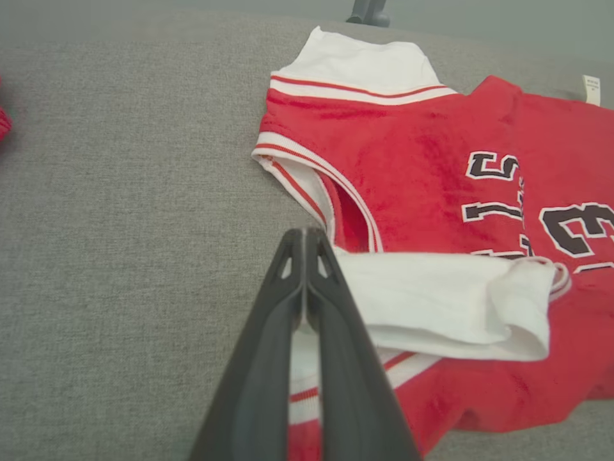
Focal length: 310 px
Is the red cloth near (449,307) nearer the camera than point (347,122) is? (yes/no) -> yes
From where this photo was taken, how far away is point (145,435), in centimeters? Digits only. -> 13.4
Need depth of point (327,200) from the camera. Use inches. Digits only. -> 7.6
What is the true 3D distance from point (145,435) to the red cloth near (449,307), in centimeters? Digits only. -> 14.3
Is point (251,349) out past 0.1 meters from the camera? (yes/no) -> no
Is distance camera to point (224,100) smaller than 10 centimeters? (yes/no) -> no
